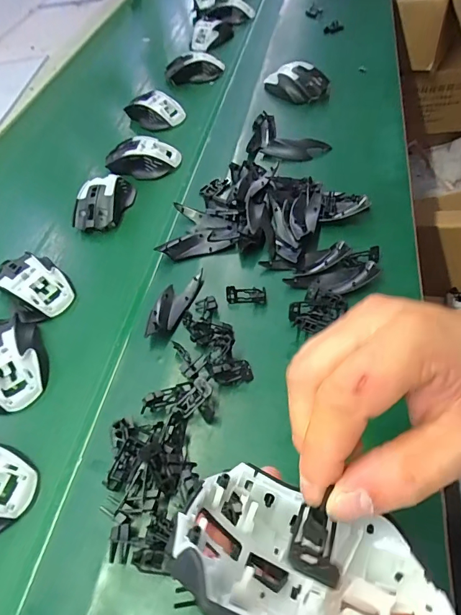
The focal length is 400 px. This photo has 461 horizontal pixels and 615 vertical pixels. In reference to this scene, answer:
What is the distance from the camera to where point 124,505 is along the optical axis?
31.6 centimetres

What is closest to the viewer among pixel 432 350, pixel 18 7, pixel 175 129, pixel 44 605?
pixel 432 350

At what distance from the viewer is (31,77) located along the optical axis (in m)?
0.81

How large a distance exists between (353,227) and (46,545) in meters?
0.45

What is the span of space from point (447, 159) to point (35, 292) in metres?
1.40

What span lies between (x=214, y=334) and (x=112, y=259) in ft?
0.63

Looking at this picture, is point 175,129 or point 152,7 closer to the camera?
point 175,129

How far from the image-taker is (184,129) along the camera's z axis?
662 millimetres

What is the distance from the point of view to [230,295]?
433 mm

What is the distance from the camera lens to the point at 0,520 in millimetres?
325

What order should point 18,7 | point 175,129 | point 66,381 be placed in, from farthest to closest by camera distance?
1. point 18,7
2. point 175,129
3. point 66,381

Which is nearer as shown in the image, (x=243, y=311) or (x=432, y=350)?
(x=432, y=350)

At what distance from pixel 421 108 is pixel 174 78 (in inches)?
35.10

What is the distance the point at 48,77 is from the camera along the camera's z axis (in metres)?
0.81

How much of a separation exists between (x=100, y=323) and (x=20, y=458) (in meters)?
0.15

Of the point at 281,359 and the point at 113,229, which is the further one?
the point at 113,229

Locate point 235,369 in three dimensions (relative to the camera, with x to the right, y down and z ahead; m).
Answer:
(0.005, 0.059, 0.379)

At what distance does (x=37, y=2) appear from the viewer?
1.04 meters

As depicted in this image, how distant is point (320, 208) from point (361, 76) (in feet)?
1.19

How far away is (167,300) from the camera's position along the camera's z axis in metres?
0.44

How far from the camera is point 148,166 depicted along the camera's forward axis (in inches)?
22.89

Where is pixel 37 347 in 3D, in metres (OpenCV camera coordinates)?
(-0.201, 0.042, 0.416)

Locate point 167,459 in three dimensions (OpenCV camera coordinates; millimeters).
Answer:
(-53, 127, 333)
